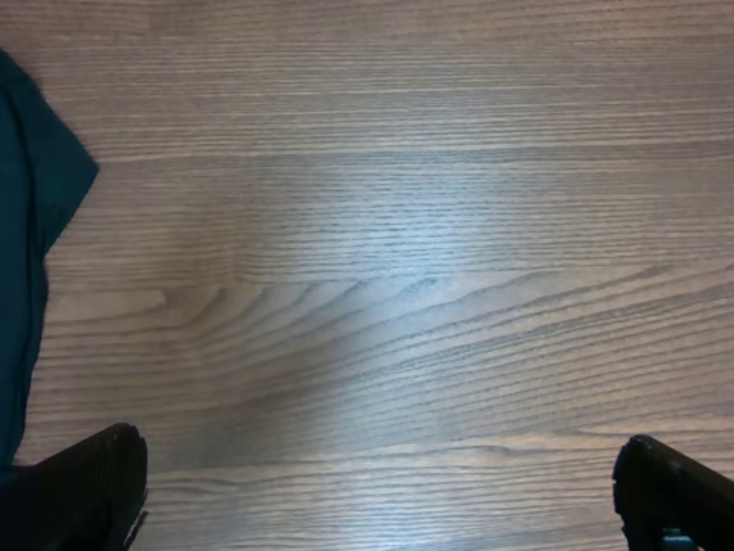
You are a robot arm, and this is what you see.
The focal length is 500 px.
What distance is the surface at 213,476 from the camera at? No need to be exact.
0.34 m
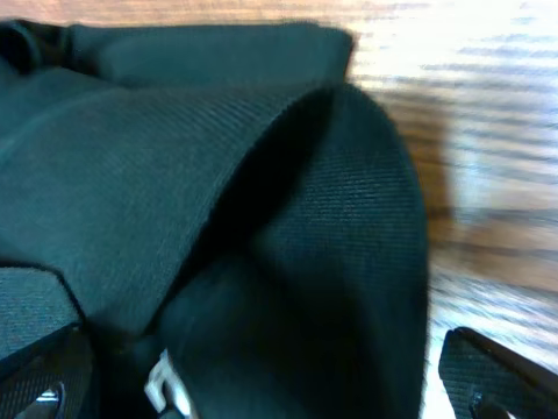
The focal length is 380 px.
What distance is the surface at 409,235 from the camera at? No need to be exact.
0.09 m
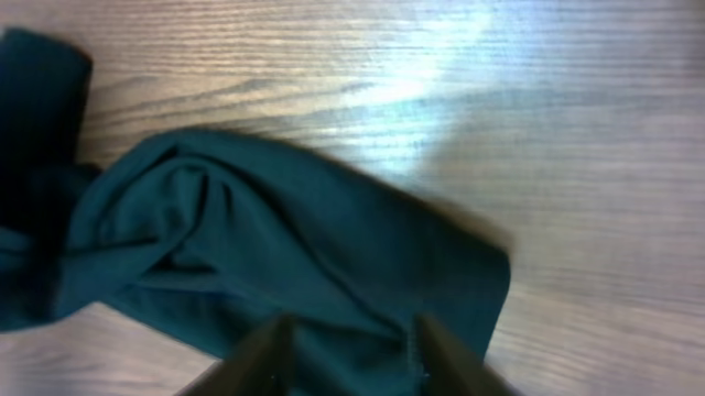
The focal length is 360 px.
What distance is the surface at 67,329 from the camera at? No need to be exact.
0.37 m
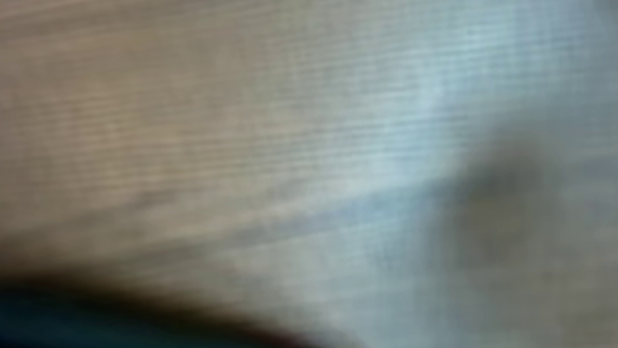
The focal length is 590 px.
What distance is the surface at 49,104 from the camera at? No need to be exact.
0.30 m
